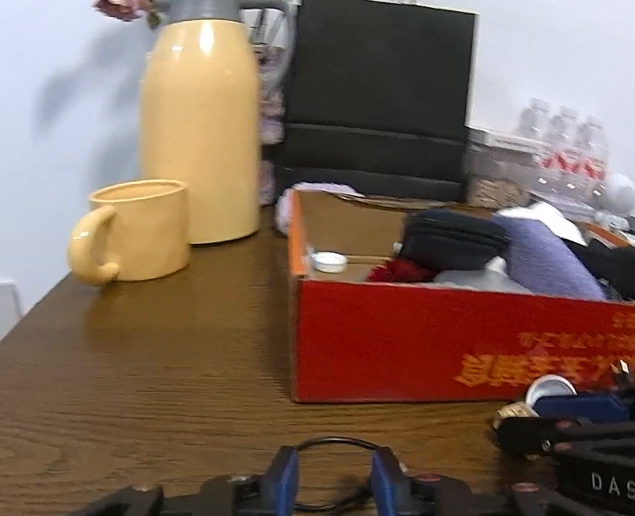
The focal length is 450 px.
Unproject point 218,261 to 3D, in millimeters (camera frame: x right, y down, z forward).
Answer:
(-97, 2, 433)

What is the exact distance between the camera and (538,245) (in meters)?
0.278

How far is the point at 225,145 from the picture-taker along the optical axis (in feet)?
1.510

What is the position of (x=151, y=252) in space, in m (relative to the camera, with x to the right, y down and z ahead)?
(-0.148, -0.009, 0.381)

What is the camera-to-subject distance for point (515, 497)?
78 mm

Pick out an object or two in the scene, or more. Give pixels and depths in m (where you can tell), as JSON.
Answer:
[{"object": "yellow thermos jug", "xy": [201, 124], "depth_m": 0.440}, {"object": "thin black USB cable", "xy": [337, 440]}, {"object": "black paper bag", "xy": [383, 94], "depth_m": 0.598}, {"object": "yellow ceramic mug", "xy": [138, 232], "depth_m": 0.369}]

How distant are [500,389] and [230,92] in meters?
0.384

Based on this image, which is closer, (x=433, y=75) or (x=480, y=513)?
(x=480, y=513)

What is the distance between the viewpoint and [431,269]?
0.327 meters

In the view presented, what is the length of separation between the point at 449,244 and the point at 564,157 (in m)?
0.555

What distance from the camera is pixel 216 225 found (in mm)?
475

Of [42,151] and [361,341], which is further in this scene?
[42,151]

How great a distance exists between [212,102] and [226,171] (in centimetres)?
7.8

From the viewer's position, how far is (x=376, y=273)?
1.112 ft

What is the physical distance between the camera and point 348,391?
0.225m

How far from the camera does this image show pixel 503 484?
0.175m

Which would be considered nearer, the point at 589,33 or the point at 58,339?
the point at 58,339

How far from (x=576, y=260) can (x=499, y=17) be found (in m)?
0.591
